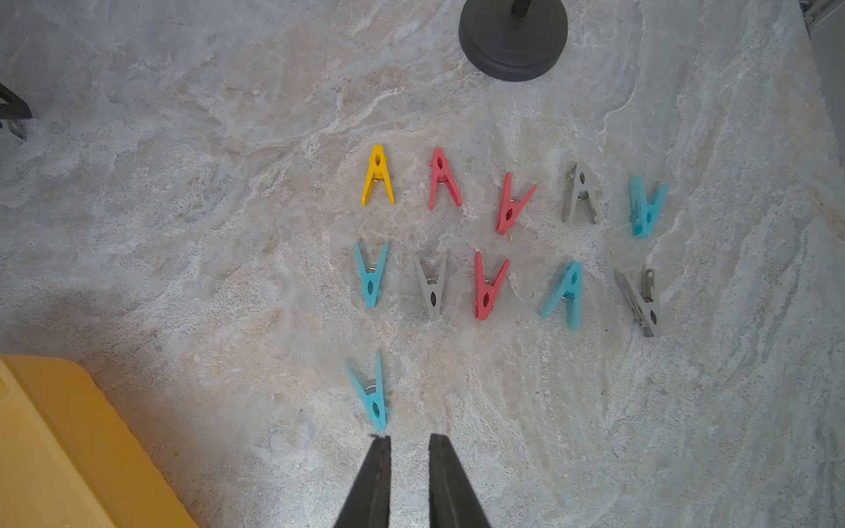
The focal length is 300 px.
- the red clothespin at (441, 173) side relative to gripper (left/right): right
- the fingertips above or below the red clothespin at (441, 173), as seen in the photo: below
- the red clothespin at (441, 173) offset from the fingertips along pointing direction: 226mm
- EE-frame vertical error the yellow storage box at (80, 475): down: 91mm
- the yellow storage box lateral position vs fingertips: left: 200mm
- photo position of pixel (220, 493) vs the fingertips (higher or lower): lower
